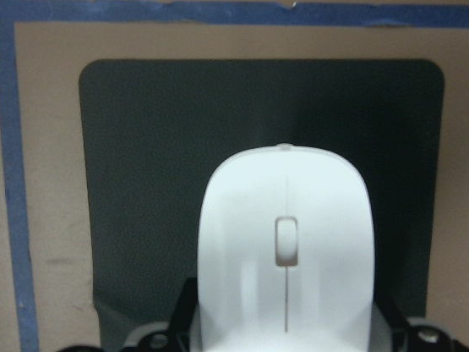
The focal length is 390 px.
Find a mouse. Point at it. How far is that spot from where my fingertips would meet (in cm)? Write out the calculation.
Where the fingertips would meet: pixel (279, 296), depth ≈ 16.0 cm
Mouse: pixel (286, 261), depth ≈ 13.2 cm
Forward = object depth − fingertip depth = 13.2 − 16.0 = -2.8 cm
Right of the fingertips ≈ 0.0 cm
Down from the fingertips ≈ -2.2 cm
Total distance = √(forward² + right² + down²) = √((-2.8)² + 0.0² + (-2.2)²) = 3.6 cm
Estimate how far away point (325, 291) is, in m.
0.134
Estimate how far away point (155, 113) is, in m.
0.181
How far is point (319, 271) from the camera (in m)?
0.133
